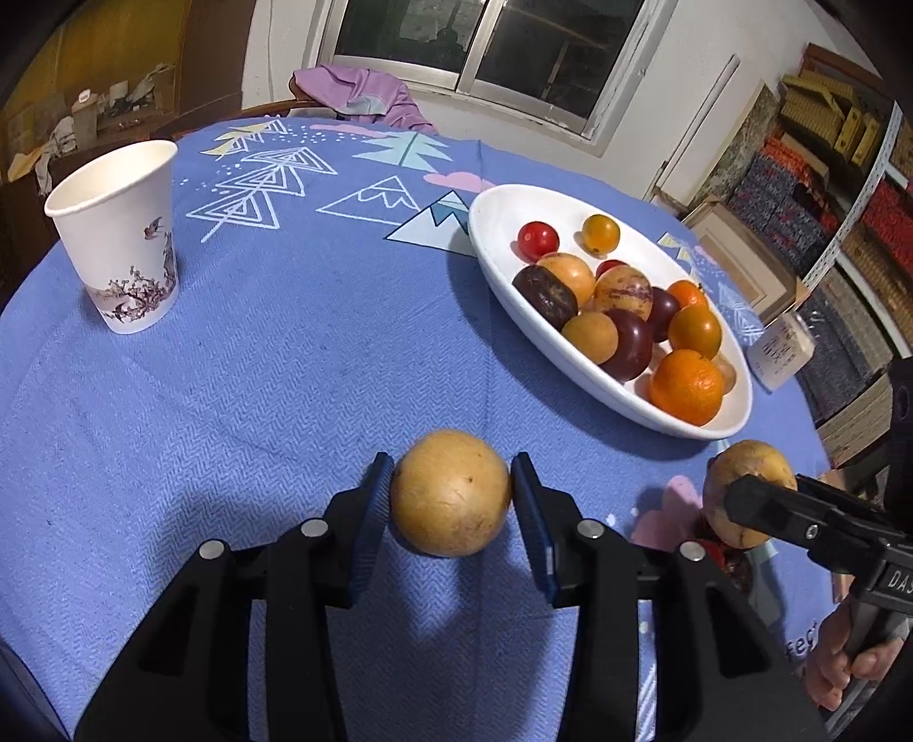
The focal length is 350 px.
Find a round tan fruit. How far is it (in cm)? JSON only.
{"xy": [451, 485], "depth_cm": 9.9}
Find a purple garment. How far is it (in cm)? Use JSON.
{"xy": [369, 96], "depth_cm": 70.1}
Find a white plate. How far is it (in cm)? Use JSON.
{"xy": [502, 209], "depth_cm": 24.7}
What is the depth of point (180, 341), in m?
0.134
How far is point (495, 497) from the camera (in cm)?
10.1
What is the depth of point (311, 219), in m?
0.219
